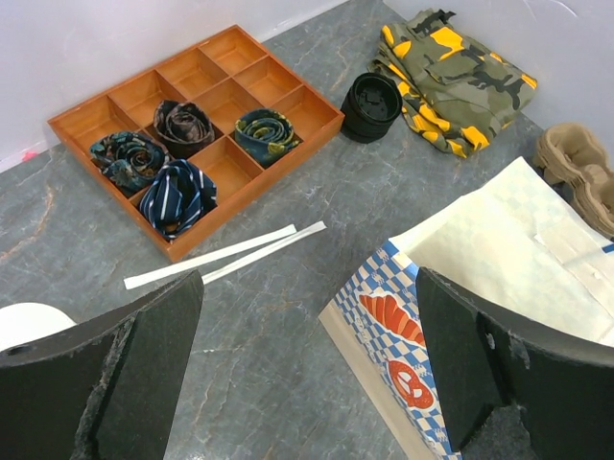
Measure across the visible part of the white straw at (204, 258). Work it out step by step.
Actual span ≈ 24.2 cm
Opposite edges: (125, 285), (295, 229)
Span in pixels = √((295 - 125)² + (285 - 229)²) = 179 px
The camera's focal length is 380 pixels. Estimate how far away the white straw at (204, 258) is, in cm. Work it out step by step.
Depth = focal length × actual span / span in pixels = 380 × 24.2 / 179 = 51.4 cm
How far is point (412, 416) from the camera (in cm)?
35.7
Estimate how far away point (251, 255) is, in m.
0.532
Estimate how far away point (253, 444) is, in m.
0.436
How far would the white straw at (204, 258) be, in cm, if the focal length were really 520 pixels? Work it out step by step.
Depth = focal length × actual span / span in pixels = 520 × 24.2 / 179 = 70.3 cm
